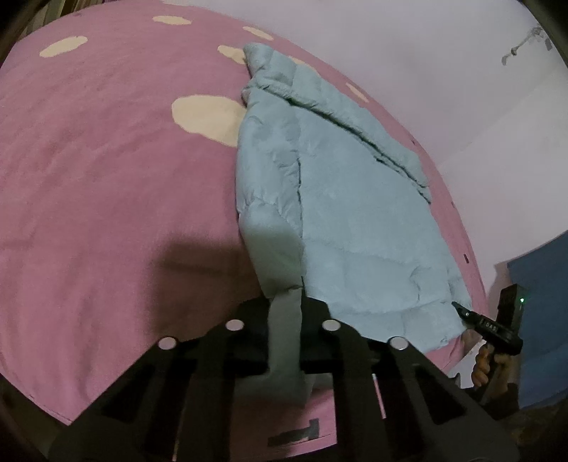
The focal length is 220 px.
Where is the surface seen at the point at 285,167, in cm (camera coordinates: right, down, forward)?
(0.1, -5.5, 18.3)

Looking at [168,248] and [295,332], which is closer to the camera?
[295,332]

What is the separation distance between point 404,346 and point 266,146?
0.570ft

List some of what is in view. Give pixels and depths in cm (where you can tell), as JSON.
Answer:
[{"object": "pink bedspread", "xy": [107, 199], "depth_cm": 9.8}, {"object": "white wall", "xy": [391, 53]}, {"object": "blue panel", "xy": [540, 320]}, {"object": "pale blue puffer jacket", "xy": [348, 220]}]

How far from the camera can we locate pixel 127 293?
0.294 feet

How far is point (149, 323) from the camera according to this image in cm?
9.0

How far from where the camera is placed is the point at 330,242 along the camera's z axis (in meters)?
0.176

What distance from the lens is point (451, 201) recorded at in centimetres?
89.9

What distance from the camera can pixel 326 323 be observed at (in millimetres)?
77

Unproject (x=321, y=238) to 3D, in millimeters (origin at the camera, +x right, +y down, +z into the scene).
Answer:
(29, 6, 172)

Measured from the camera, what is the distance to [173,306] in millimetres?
102

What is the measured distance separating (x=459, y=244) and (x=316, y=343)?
836mm

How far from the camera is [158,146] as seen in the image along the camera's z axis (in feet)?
0.457

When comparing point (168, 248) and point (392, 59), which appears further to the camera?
point (392, 59)

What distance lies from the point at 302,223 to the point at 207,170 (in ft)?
0.277

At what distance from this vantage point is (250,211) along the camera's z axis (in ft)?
0.457

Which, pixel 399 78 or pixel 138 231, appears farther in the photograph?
pixel 399 78

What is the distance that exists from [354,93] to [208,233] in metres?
0.745
